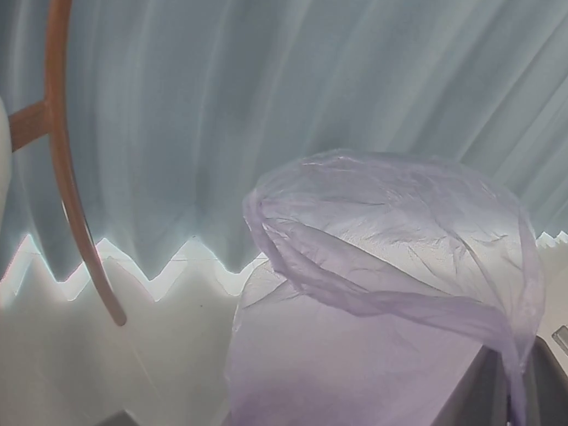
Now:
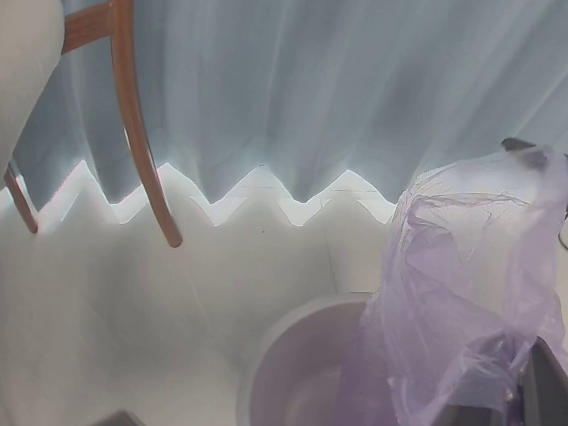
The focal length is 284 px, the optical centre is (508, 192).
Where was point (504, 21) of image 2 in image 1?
[414, 87]
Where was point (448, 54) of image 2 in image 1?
[364, 121]
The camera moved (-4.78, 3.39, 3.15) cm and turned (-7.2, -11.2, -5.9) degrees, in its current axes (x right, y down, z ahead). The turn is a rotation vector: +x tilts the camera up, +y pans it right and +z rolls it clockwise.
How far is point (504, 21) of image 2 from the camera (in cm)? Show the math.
In image 1: (414, 87)
Lens distortion: too large to triangulate
Estimated depth ≈ 46.5 cm
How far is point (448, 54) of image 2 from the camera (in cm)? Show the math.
In image 1: (364, 121)
Lens distortion: too large to triangulate
Estimated depth ≈ 51.3 cm
